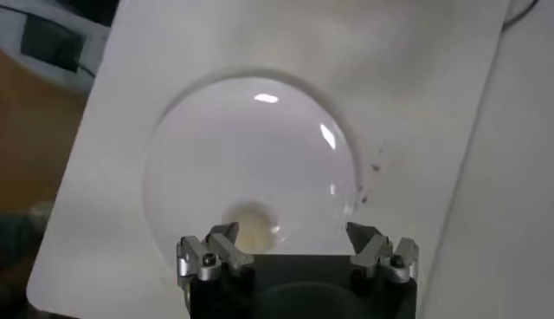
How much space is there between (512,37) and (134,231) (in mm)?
669

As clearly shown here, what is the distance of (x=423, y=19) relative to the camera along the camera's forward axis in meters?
0.467

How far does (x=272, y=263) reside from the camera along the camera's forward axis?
0.158 m

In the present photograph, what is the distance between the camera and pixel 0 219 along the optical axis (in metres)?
0.931

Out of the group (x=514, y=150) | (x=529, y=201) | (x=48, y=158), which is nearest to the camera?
(x=529, y=201)

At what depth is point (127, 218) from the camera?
1.349 feet

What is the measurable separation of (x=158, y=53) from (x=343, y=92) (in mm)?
282

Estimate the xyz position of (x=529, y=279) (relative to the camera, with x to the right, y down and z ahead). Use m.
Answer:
(0.299, 0.139, 0.342)

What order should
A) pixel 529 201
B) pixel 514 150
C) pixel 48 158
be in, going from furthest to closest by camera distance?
1. pixel 48 158
2. pixel 514 150
3. pixel 529 201

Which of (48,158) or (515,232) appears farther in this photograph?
(48,158)

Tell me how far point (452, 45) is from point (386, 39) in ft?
0.384

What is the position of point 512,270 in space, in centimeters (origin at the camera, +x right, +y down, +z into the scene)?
(29.6, 13.8, 36.4)

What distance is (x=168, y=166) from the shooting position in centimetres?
40.6

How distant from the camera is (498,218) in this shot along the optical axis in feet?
1.322

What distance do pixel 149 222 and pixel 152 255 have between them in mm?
63

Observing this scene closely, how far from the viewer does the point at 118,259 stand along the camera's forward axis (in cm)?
41.4

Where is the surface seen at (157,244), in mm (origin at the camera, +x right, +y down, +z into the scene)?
(-171, 113, 398)

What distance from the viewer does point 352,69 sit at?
0.454 meters

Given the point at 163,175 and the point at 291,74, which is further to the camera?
the point at 291,74

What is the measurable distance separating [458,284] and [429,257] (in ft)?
0.192

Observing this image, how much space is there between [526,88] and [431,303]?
0.365 m

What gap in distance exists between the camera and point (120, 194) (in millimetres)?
408

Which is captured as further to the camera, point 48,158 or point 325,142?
point 48,158
